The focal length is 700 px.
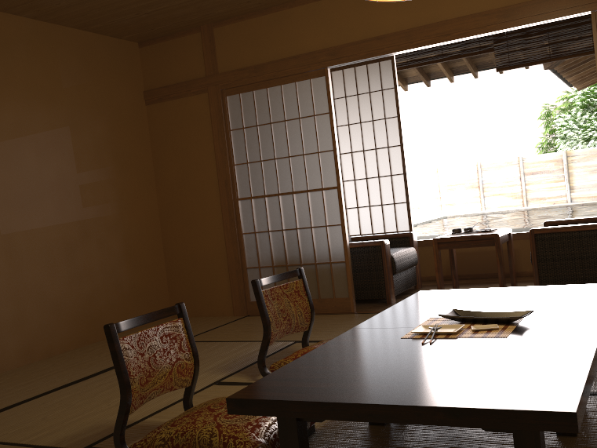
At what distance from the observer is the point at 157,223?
6254 mm

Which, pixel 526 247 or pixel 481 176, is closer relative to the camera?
pixel 526 247

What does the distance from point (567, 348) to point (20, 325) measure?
12.5 ft

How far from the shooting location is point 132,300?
19.3 ft

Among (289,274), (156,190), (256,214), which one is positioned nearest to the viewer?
(289,274)

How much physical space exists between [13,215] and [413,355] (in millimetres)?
3469

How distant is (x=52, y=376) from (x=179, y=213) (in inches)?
85.3

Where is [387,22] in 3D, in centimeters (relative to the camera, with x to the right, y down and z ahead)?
(66, -149, 518)

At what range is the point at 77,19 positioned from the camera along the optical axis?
5.30m

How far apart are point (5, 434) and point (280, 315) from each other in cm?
147

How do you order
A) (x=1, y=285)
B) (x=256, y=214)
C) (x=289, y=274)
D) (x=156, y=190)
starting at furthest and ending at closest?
(x=256, y=214), (x=156, y=190), (x=1, y=285), (x=289, y=274)

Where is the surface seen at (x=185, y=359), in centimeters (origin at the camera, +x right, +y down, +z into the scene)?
(-48, 58, 296)

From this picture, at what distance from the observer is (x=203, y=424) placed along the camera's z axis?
2513mm

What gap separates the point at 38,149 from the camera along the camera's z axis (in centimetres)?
510

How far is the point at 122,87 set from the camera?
6.00 meters

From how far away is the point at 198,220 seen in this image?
6.09 meters

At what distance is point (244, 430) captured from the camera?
2444 mm

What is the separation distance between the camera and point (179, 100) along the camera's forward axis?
6.09 m

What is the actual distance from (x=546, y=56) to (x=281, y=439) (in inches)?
207

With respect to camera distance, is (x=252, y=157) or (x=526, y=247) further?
(x=252, y=157)

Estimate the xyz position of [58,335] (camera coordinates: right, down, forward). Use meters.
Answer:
(-1.78, 0.83, 5.12)

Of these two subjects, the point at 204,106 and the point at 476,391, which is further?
the point at 204,106

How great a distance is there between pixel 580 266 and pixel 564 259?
0.39 ft
